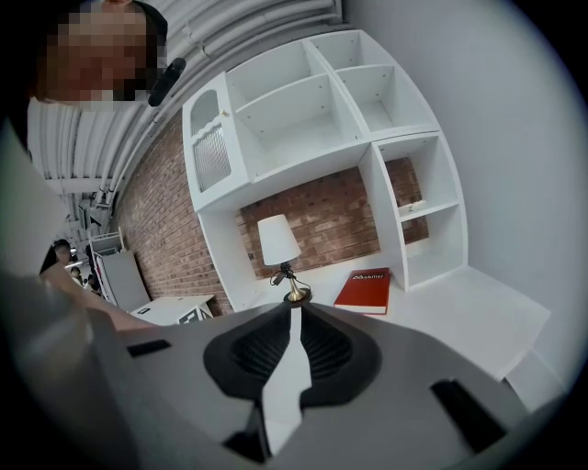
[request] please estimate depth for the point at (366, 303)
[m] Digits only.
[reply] 0.387
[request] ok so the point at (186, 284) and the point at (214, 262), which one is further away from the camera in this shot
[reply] point at (186, 284)
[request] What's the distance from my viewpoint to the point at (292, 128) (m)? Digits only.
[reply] 0.625
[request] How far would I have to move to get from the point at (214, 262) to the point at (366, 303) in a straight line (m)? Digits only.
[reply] 0.604
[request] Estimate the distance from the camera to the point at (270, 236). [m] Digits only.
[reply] 0.518
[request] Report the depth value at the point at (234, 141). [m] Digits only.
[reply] 0.427
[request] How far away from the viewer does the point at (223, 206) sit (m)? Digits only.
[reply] 0.596
